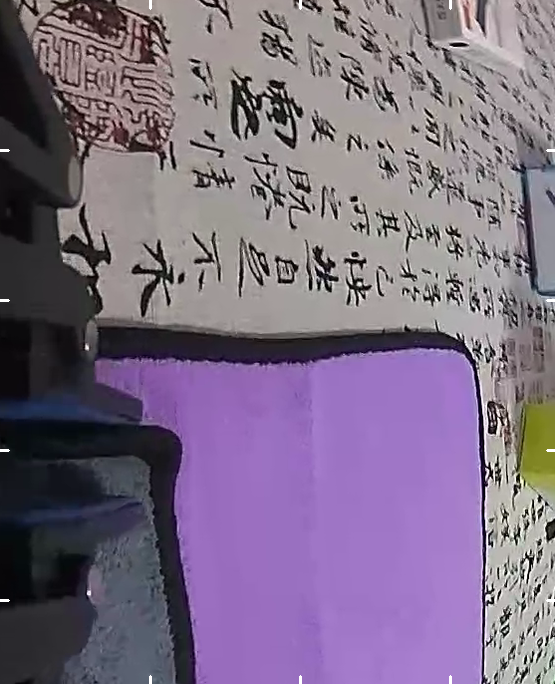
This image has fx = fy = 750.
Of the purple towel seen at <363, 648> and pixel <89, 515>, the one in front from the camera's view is pixel <89, 515>.
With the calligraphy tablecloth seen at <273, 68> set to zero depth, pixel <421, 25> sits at 0.13 metres.
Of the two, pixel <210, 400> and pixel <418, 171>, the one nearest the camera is pixel <210, 400>.
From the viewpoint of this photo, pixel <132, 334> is 0.19 metres away.
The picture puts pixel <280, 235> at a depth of 0.26 metres.
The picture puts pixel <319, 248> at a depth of 0.28 metres.
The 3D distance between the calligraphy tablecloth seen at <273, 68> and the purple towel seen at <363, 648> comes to 0.23 metres.
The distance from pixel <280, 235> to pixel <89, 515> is 0.17 metres.
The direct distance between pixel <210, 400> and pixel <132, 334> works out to 0.04 metres.
